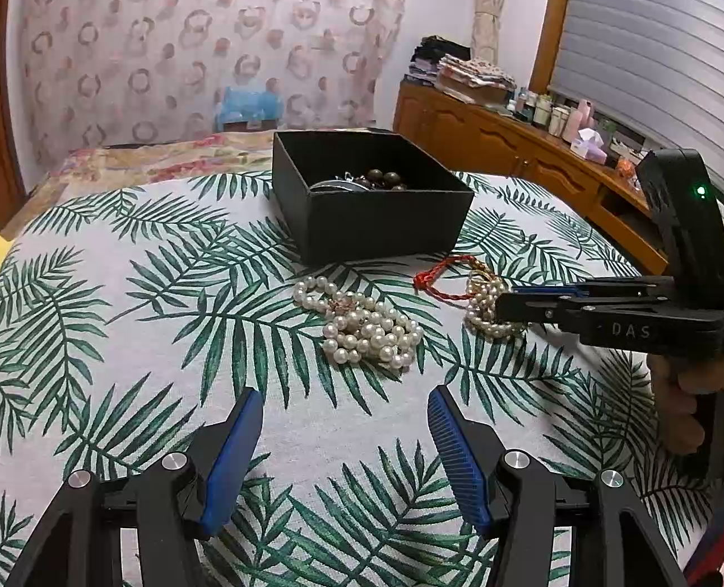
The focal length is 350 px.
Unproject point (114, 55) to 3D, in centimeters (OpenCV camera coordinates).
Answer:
(-130.1, -131.4, 115.1)

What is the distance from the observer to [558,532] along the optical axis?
11.9 cm

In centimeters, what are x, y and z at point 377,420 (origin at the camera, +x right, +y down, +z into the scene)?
(0.8, 6.1, 15.8)

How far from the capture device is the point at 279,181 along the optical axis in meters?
0.268

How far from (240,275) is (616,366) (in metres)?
0.289

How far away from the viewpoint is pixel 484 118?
4.806 feet

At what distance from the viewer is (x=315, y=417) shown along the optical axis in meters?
0.154

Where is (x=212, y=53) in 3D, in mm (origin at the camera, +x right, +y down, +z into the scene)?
(-808, -1346, 1442)

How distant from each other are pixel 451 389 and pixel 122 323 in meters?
0.194

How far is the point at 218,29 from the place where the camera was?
1356 mm

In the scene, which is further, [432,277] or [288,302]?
[432,277]

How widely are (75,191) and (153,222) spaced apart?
3.048ft

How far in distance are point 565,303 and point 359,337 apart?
118 mm

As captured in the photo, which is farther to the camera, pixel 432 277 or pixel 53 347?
pixel 432 277

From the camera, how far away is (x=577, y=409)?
17.8 centimetres

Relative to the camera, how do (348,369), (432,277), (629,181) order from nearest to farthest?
(348,369) → (432,277) → (629,181)

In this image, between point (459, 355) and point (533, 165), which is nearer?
point (459, 355)

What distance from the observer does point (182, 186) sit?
29.5cm

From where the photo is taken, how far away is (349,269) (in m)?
0.238

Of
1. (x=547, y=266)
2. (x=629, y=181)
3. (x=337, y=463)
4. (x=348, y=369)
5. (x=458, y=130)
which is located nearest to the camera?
(x=337, y=463)

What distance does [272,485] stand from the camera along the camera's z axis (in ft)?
0.411

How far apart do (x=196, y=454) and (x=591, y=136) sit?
5.158 ft

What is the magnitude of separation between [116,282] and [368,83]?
216.3 centimetres
